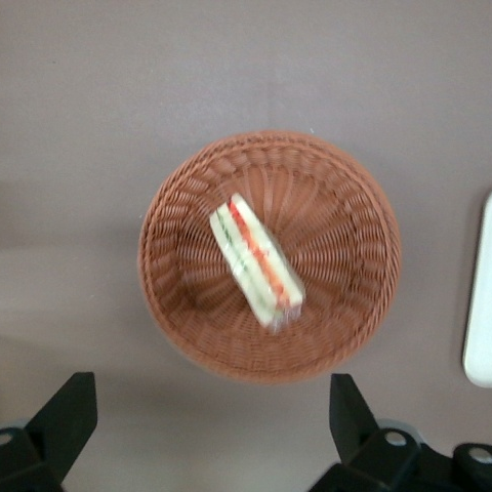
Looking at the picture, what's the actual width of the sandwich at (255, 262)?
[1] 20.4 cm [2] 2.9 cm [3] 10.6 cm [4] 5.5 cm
4
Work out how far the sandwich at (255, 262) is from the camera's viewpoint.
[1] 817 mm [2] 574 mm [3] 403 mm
3
